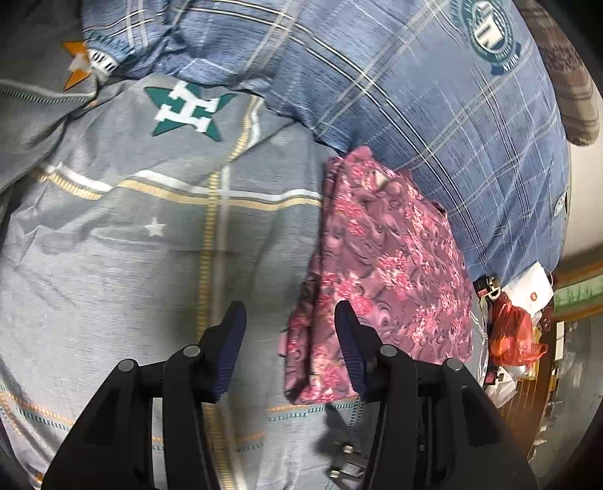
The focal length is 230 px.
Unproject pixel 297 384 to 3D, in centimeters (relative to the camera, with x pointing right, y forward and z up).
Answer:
(0.5, 16.1, -10.9)

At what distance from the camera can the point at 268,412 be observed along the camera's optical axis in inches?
5.72

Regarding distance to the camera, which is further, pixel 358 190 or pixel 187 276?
pixel 358 190

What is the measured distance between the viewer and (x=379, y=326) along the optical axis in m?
0.214

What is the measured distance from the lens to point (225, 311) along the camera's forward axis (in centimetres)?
15.6

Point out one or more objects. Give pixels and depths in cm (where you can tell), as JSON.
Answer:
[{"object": "folded pink floral garment", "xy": [388, 272], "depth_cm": 24.3}, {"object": "grey bedsheet", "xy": [151, 264], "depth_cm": 13.9}, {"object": "white box", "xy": [536, 290]}, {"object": "red bag", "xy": [512, 331]}, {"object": "blue plaid pillow", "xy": [414, 94], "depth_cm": 20.9}]

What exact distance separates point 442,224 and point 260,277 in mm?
337

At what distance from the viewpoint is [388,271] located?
243mm

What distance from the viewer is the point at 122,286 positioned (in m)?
0.125

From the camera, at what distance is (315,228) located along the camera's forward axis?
0.678ft

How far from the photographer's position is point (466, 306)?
364 millimetres

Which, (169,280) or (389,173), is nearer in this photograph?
(169,280)

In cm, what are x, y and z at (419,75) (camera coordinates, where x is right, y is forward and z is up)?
(15.3, 18.9, 20.4)

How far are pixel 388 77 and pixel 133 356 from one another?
356mm

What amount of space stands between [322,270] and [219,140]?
0.485 ft

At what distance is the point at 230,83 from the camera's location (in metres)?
0.213

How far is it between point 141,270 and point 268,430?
6.08 inches

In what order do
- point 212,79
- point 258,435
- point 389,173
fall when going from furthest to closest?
point 389,173, point 212,79, point 258,435
